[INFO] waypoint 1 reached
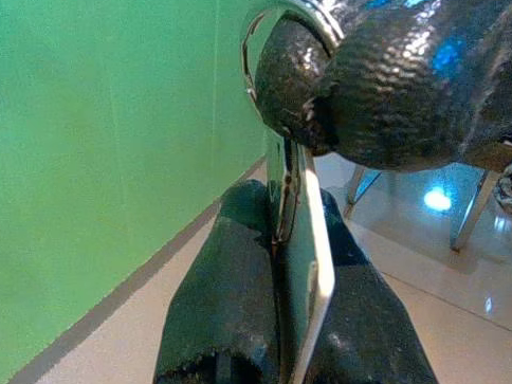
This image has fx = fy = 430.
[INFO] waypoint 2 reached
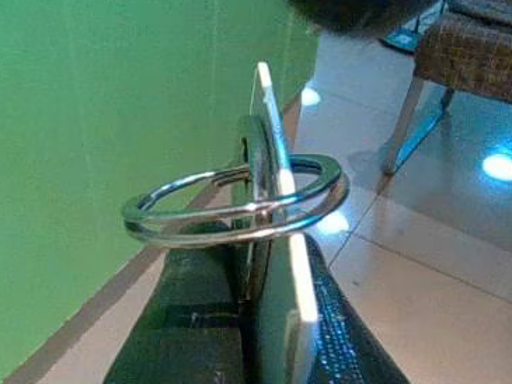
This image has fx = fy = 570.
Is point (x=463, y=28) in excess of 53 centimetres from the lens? Yes
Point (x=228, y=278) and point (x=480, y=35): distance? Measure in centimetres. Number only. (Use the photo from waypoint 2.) 95.8
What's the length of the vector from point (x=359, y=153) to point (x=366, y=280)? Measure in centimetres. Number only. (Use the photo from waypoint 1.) 2.1
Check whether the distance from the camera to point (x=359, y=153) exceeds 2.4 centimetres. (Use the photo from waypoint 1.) Yes
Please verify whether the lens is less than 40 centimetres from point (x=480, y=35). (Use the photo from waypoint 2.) No
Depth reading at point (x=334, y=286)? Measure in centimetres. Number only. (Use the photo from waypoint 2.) 7.3
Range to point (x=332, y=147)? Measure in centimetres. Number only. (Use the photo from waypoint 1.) 6.1
